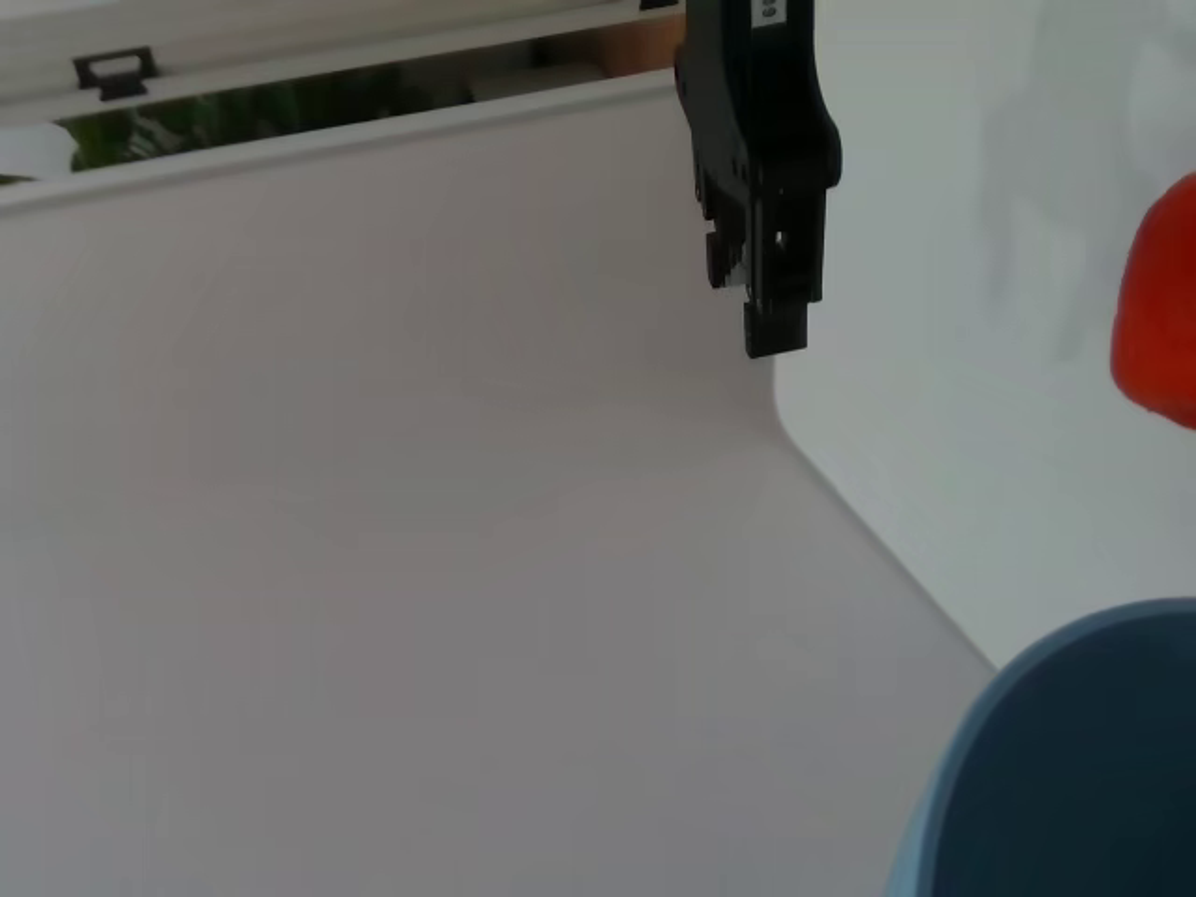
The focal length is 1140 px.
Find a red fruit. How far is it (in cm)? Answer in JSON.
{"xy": [1155, 313], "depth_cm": 32.6}
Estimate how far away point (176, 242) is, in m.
1.01
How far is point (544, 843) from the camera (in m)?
0.49
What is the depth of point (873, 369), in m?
0.59
